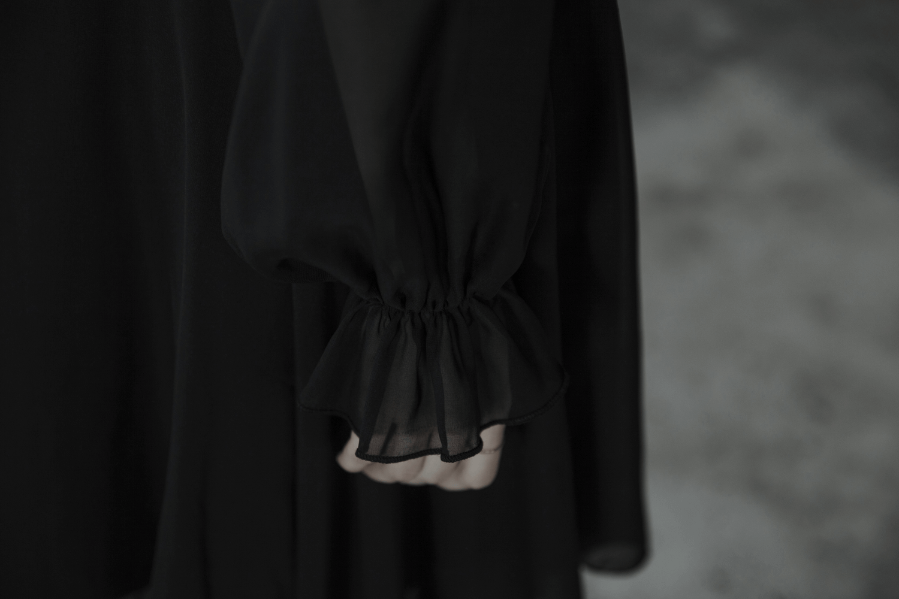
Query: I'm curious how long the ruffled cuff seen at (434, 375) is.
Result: 133 mm
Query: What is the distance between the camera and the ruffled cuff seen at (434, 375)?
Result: 431 mm
